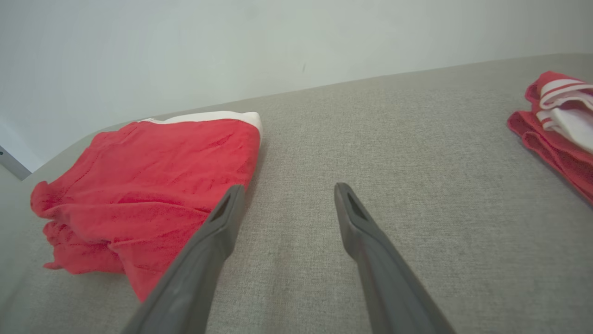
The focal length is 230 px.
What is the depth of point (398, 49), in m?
0.480
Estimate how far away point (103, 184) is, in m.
0.177
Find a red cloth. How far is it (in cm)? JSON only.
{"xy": [126, 205], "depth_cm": 14.7}
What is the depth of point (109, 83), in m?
0.624
